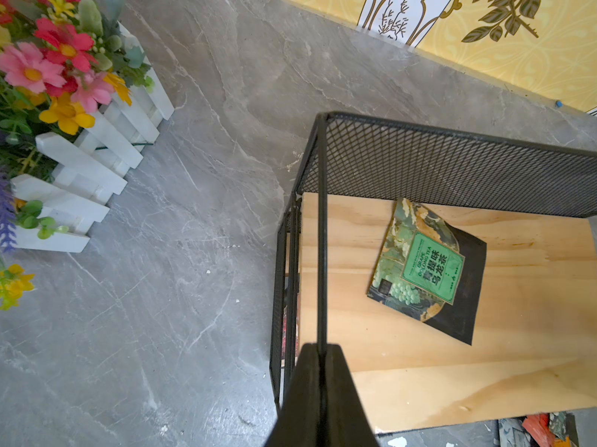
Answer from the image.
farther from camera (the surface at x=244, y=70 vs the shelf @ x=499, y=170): surface at x=244, y=70
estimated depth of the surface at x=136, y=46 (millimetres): 228
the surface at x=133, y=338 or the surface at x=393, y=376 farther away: surface at x=133, y=338
